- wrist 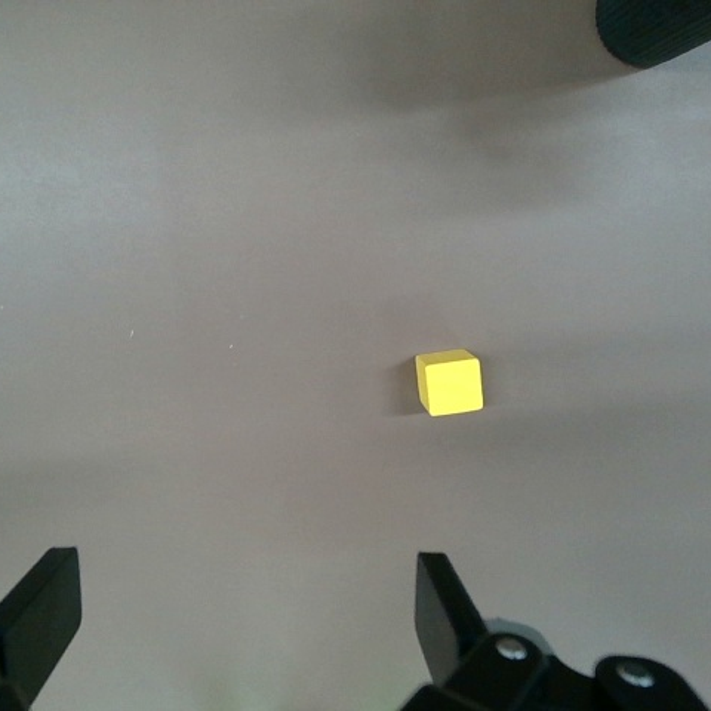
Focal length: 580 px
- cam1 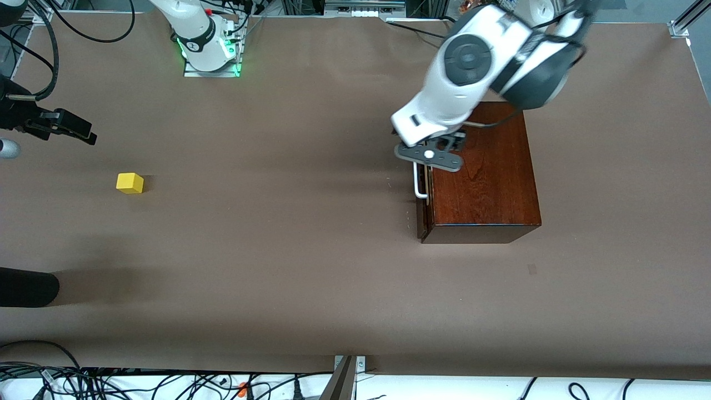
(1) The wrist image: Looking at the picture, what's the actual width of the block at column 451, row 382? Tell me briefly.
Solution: The block at column 451, row 382: about 2.4 inches.
